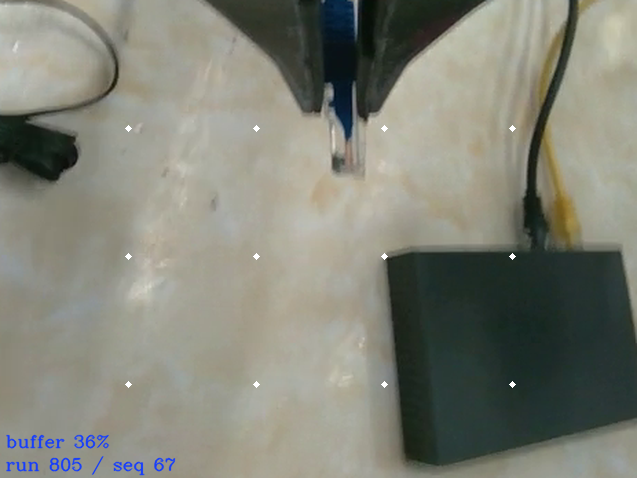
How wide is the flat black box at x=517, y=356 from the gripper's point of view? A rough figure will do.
around 10 cm
